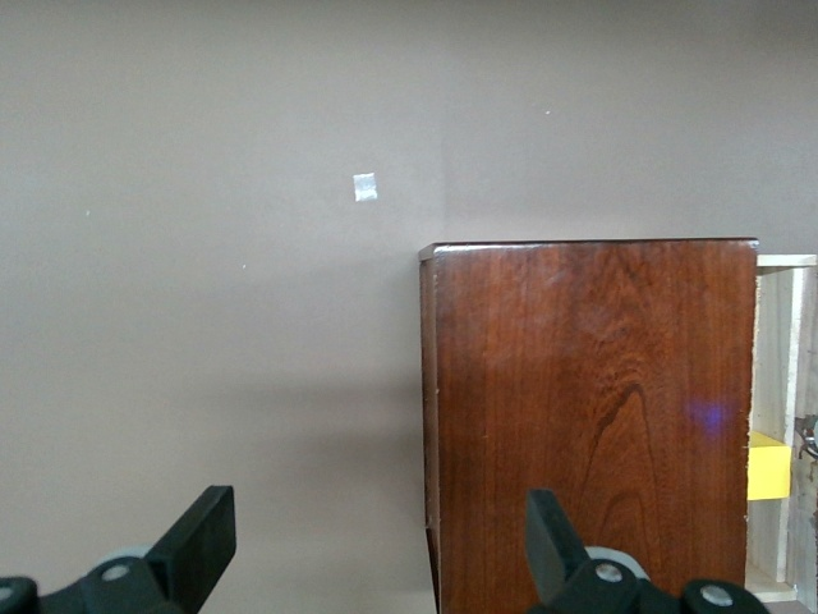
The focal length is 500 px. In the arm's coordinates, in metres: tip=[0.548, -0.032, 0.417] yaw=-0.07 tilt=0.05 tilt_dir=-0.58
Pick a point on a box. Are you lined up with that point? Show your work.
Box: at (588, 411)
Where the gripper would land: (390, 326)
Gap right in the picture ≈ 0.156 m
Gap up in the picture ≈ -0.042 m
Picture right, in the arm's axes = (cos(yaw), sin(yaw)) = (cos(-0.07), sin(-0.07)) = (0.998, -0.070)
Picture up, in the arm's axes = (-sin(yaw), cos(yaw)) = (0.070, 0.998)
Move = gap right · picture right + gap up · picture up = 0.156 · (0.998, -0.070) + (-0.042) · (0.070, 0.998) = (0.153, -0.053) m
New position = tip + move = (0.548, -0.032) + (0.153, -0.053) = (0.701, -0.085) m
Length of the move = √(0.153² + (-0.053)²) = 0.162 m
Lined up (within 0.02 m)? 0.162 ≥ 0.02, so no
